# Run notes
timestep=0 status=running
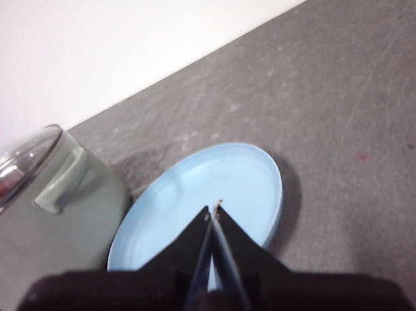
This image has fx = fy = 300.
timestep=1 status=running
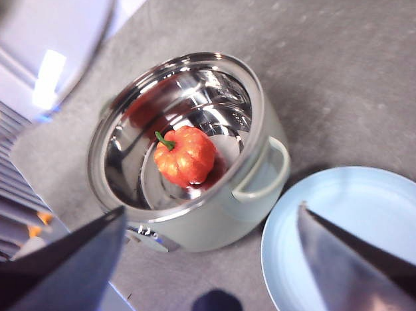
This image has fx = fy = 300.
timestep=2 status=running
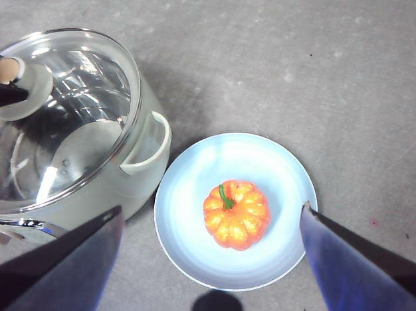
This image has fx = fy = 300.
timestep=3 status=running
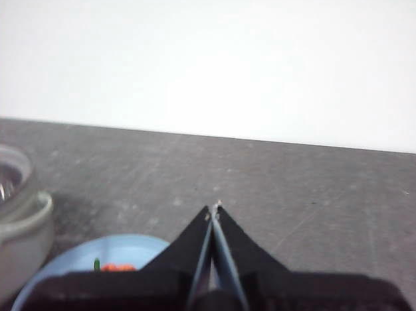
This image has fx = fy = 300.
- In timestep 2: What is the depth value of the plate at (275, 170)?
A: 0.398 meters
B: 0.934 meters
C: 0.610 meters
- A
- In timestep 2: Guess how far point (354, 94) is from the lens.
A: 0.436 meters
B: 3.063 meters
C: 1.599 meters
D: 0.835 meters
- A
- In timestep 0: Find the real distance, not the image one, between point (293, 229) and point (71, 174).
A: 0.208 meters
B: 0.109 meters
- A
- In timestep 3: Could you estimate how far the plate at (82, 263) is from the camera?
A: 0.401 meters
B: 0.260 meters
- A
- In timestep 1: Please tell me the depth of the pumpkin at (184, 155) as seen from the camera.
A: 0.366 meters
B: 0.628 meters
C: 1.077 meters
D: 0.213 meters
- A
